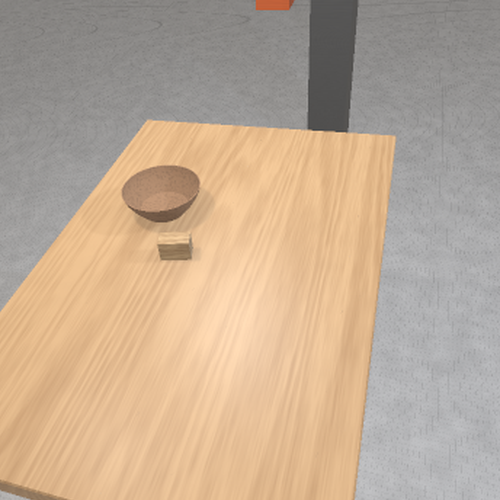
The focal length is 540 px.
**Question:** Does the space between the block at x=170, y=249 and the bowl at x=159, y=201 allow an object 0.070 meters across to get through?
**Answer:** No.

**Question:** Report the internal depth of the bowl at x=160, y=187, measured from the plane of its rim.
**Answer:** Approx. 0.039 meters.

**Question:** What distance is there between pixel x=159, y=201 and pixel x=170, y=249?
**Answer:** Approx. 0.150 meters.

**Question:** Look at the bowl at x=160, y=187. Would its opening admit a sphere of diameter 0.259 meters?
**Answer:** No.

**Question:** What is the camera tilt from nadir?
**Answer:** Approx. 48°.

